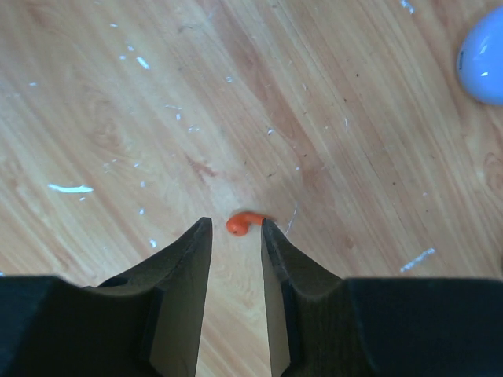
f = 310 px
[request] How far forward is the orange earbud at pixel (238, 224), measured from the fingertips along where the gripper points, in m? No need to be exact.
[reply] 0.03 meters
